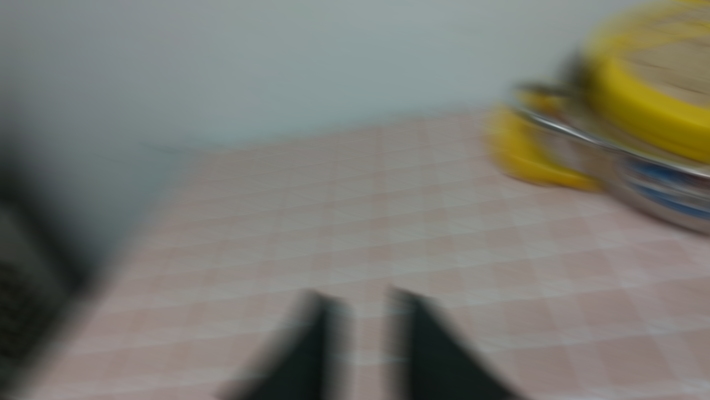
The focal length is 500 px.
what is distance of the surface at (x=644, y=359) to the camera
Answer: I'd estimate 277 mm.
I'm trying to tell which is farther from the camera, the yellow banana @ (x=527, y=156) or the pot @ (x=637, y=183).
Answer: The yellow banana, I'd say.
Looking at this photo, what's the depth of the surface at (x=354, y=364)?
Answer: I'd say 309 mm.
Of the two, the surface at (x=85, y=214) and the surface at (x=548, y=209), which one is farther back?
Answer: It would be the surface at (x=85, y=214).
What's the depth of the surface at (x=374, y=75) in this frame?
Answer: 561 mm, roughly.
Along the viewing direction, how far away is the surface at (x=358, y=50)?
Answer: 544 mm, roughly.
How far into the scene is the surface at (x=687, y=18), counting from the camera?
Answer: The camera is 382 mm from the surface at (x=687, y=18).
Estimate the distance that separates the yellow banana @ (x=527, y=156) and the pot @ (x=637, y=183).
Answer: Approximately 98 mm.
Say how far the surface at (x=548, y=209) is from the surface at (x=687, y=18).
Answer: 179 mm or so.
